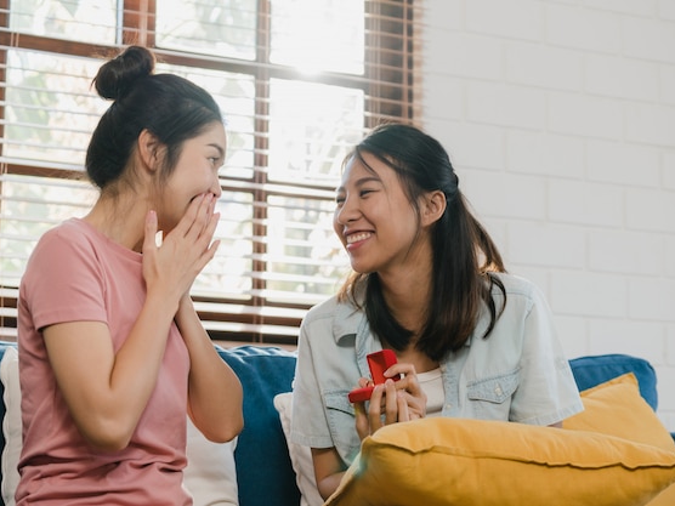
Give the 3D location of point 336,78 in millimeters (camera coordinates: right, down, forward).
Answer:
(-2, -496, 2738)

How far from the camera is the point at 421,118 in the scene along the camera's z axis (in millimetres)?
2722

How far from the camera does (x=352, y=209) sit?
1845 millimetres

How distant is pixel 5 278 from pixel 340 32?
1.15 metres

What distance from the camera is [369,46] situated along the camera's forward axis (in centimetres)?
274

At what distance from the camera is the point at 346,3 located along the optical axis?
9.14ft

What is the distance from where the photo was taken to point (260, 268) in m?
2.56

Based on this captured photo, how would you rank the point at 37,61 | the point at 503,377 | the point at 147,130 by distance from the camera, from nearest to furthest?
1. the point at 147,130
2. the point at 503,377
3. the point at 37,61

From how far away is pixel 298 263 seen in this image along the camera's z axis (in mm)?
2594

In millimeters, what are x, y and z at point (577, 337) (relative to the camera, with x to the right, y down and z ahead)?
(696, 247, 2798)

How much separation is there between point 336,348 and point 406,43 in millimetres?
1184

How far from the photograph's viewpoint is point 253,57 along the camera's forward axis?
2.69 m

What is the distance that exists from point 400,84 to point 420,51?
112mm

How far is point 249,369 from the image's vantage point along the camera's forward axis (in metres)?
2.01

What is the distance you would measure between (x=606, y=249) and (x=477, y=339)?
46.8 inches

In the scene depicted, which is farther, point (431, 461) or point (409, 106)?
point (409, 106)

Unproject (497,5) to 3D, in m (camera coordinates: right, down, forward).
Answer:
(0.47, -0.73, 2.85)

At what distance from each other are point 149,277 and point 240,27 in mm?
1442

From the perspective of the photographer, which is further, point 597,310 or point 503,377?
point 597,310

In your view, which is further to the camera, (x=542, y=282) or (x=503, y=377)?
(x=542, y=282)

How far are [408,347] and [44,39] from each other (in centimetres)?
129

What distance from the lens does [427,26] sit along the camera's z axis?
2763mm

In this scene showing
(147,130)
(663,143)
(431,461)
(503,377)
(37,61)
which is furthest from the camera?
(663,143)
